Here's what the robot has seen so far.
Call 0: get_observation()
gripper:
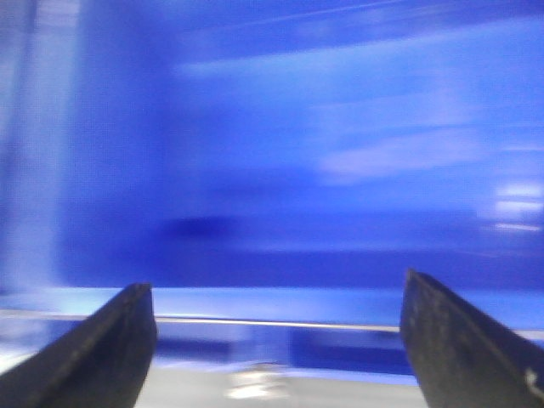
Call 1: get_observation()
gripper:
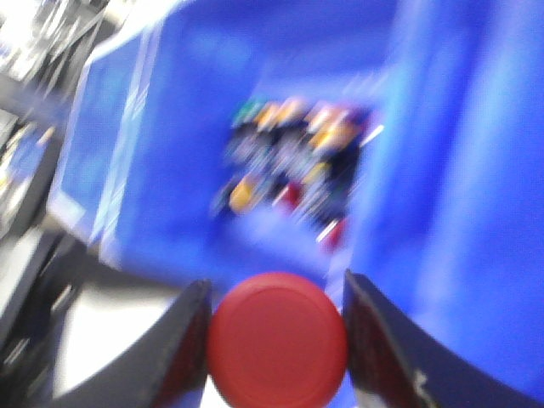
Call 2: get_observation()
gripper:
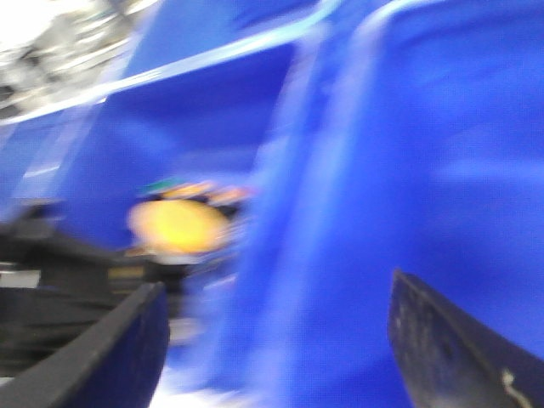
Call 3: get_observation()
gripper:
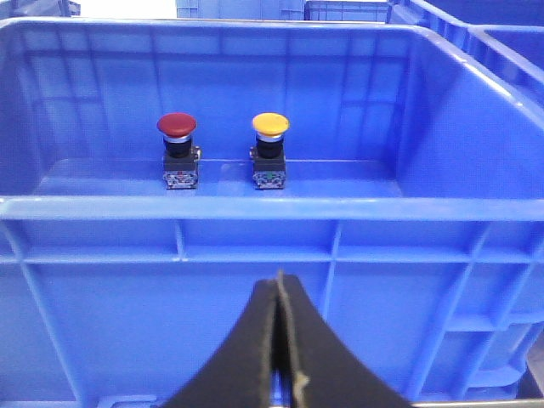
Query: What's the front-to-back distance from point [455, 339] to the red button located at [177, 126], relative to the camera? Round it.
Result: 7 in
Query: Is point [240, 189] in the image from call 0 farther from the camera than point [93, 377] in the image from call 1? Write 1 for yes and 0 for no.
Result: 1
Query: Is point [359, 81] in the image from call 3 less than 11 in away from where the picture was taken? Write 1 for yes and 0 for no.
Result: 0
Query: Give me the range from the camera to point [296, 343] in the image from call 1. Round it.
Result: 4 in
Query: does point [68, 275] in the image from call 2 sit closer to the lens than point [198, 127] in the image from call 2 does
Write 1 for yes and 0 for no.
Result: 1
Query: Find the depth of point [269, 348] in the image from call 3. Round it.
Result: 3 in
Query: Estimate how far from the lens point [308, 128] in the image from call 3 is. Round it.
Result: 18 in
